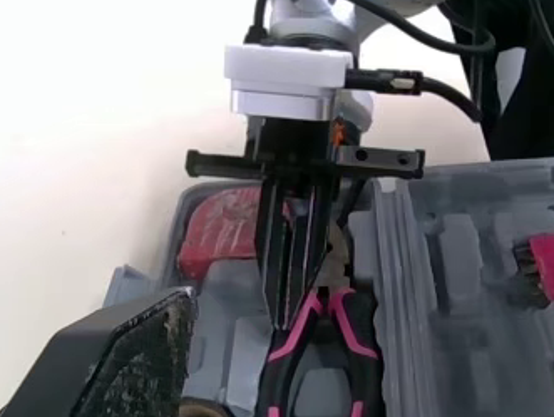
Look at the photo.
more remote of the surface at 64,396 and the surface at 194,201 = surface at 194,201
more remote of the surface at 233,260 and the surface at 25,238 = surface at 25,238
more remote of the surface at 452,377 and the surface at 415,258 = surface at 415,258
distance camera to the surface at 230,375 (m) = 0.296
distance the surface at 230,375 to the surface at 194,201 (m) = 0.124
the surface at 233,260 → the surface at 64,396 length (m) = 0.278
